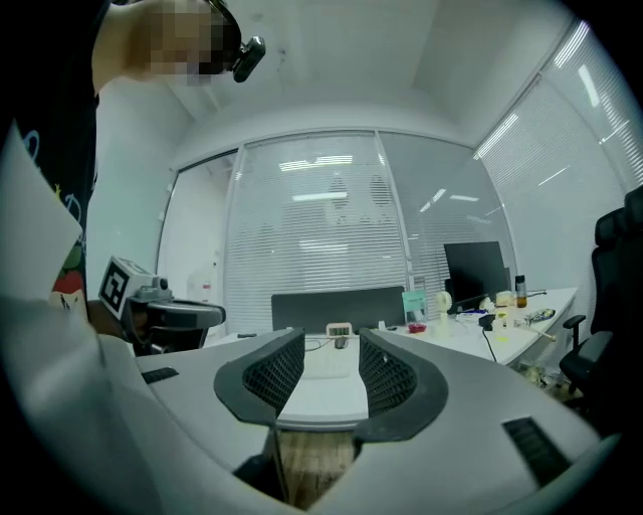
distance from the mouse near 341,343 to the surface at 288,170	128cm
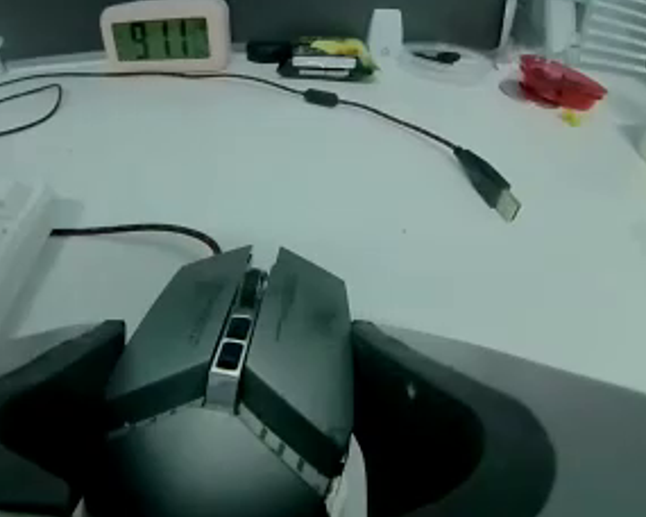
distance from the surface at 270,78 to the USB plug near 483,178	22cm
